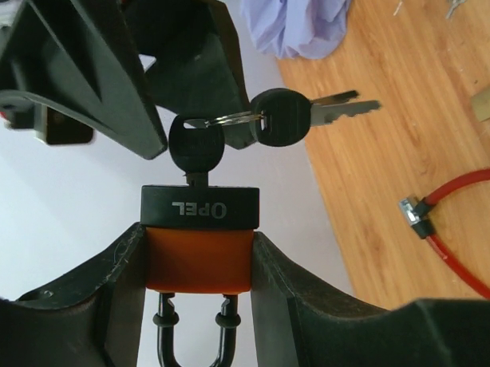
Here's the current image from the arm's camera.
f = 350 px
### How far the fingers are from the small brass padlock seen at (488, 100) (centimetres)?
37.4 centimetres, roughly.

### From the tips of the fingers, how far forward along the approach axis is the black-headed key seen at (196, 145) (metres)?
About 0.018 metres, forward only.

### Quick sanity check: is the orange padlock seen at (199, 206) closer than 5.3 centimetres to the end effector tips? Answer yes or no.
Yes.

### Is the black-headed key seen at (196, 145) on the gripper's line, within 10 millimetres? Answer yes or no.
No.

